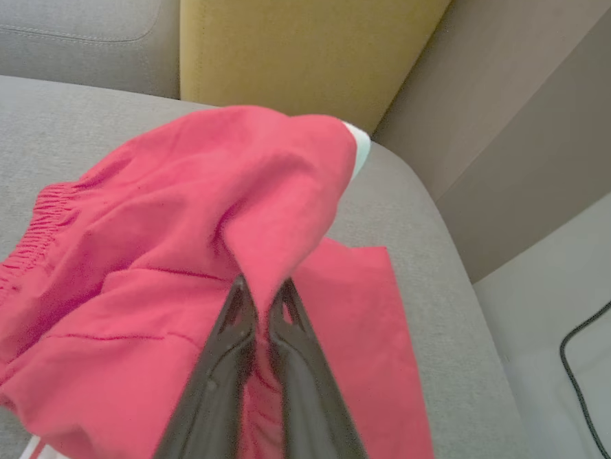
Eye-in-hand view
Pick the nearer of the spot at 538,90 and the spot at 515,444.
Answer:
The spot at 515,444.
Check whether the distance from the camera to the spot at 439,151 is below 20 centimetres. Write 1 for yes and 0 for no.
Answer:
0
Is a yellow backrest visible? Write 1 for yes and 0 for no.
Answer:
1
